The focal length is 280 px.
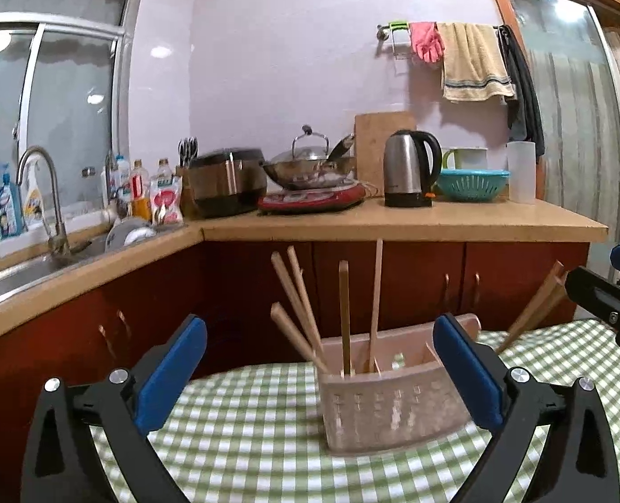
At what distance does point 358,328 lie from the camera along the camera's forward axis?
69.1 centimetres

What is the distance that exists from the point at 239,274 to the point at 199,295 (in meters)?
0.143

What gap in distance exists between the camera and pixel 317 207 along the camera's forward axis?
29.66 inches

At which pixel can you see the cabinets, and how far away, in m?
(410, 282), 0.605 m

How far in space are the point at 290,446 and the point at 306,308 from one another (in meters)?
0.188

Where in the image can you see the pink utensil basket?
(394,404)

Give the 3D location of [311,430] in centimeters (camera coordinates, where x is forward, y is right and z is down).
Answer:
(30.5, -0.1, 23.2)

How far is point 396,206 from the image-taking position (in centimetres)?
76.3

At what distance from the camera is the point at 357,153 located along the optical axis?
105.0 cm

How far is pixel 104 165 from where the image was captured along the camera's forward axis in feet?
3.008

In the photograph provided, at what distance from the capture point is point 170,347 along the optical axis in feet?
0.284

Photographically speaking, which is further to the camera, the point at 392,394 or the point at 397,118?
the point at 397,118

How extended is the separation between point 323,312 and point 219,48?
145.3cm

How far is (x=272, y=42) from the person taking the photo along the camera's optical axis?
1055 millimetres

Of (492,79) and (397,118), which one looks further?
(397,118)

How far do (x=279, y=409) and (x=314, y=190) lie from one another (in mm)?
627

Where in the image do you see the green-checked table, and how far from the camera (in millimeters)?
(249,452), 270 millimeters

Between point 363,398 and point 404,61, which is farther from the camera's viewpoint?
point 404,61

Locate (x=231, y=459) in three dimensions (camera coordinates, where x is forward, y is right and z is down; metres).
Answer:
(0.257, -0.098, 0.255)

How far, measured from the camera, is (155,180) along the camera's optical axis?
0.955 m
